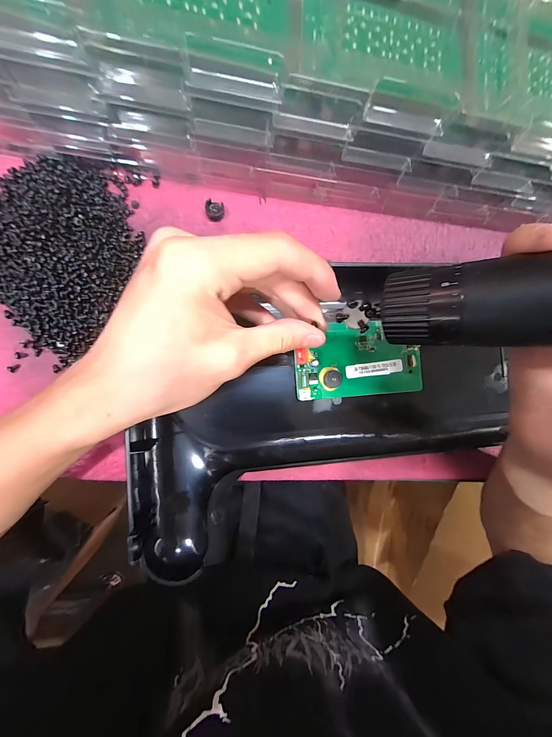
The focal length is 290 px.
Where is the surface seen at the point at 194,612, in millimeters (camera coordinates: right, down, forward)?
(-78, 233, 280)

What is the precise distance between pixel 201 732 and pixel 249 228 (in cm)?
34.4

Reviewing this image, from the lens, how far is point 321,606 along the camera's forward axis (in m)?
0.312

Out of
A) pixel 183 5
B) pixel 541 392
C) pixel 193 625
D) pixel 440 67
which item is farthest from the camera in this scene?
pixel 193 625

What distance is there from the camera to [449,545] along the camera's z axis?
47.5 cm

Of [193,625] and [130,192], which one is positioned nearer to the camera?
[130,192]

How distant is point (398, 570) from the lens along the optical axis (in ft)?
2.583

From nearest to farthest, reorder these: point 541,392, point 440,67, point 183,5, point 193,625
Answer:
point 541,392 < point 183,5 < point 440,67 < point 193,625

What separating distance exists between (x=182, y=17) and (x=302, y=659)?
43.3 centimetres

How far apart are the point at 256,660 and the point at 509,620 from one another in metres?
0.194

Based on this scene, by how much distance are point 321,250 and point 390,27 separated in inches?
5.28

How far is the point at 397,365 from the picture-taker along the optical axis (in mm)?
244

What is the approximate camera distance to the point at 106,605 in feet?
0.826

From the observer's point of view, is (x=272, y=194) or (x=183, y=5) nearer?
(x=183, y=5)

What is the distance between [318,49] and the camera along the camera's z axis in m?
0.172

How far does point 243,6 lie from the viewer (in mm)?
170

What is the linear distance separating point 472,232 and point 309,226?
0.154 meters

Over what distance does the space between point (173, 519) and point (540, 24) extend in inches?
16.97

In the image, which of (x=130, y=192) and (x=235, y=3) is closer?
(x=235, y=3)

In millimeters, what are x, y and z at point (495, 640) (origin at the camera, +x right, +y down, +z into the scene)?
(164, 204, 220)

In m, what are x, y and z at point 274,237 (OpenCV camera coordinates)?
(-0.001, -0.054, 0.121)

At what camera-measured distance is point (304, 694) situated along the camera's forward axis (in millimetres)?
202

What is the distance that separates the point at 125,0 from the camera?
0.510 feet
